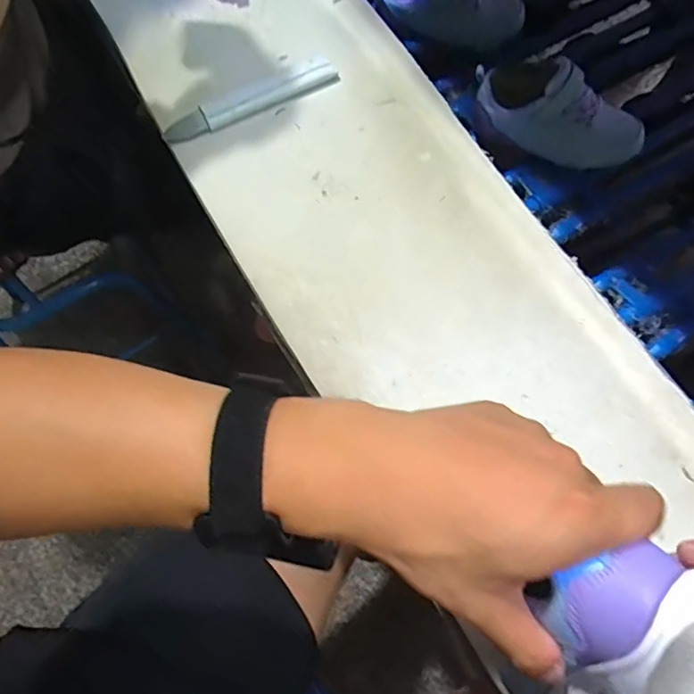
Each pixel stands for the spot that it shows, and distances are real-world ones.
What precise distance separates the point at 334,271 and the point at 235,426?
9.58 inches

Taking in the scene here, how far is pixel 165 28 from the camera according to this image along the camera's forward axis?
1.797 feet

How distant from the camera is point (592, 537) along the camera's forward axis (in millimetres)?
224

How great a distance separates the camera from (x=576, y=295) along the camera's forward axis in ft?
1.445

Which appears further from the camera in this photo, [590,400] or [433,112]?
[433,112]

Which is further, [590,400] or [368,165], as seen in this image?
[368,165]

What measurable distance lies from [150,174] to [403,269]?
1.659ft

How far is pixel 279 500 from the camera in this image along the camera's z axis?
22.4cm

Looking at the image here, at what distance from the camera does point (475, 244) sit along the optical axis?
467 millimetres

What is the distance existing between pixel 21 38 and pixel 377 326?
47.0 centimetres

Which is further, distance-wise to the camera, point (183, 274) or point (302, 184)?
point (183, 274)

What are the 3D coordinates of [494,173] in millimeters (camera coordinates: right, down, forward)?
(129, -152, 487)

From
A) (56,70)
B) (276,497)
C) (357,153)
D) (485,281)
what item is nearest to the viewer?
(276,497)

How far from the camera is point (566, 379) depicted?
0.414m

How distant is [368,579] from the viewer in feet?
3.385

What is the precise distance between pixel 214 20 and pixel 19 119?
284 millimetres

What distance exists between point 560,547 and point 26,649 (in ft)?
1.478

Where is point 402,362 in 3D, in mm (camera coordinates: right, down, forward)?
(43, 12, 427)

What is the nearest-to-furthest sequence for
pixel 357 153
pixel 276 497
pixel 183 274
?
pixel 276 497
pixel 357 153
pixel 183 274

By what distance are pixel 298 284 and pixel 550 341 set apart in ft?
0.662

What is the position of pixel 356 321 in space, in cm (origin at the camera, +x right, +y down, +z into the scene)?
(0.7, -2.0, 44.3)

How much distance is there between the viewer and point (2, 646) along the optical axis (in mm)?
458

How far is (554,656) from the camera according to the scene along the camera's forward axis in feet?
0.821
